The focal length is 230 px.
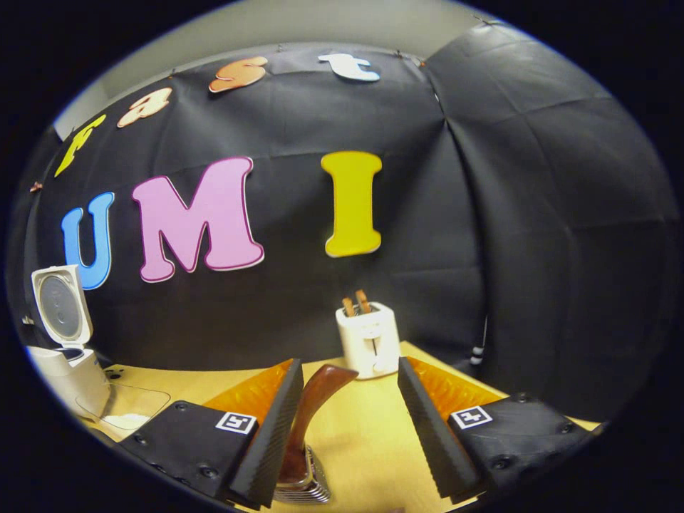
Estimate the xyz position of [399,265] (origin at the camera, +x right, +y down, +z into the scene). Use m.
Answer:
(0.158, 0.027, 0.613)

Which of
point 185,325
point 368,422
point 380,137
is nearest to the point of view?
point 368,422

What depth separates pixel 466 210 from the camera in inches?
23.52

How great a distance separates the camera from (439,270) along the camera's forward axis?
1.969 feet

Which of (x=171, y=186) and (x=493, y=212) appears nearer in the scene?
(x=171, y=186)

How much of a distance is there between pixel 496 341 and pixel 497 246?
32.0 centimetres

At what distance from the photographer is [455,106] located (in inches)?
21.30

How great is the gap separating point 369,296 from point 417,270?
0.16 m

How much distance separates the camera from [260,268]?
529mm

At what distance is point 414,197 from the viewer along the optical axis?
59.9cm

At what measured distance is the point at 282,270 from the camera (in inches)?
21.48

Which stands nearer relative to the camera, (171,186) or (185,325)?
(171,186)

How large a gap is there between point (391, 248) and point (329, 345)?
1.177ft

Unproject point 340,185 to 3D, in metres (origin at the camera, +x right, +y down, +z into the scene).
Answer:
(-0.003, -0.203, 0.551)

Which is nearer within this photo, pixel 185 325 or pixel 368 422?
pixel 368 422

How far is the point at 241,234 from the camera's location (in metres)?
0.50

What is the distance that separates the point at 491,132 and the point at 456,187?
0.24 m

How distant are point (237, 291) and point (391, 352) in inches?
15.62

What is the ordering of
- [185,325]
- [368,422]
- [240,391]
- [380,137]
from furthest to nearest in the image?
[380,137] > [185,325] > [368,422] > [240,391]

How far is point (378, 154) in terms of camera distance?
0.57 metres

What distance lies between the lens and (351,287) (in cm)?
60.4

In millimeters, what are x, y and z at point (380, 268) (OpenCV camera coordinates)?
(104, 38, 613)

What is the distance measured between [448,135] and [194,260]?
0.86m
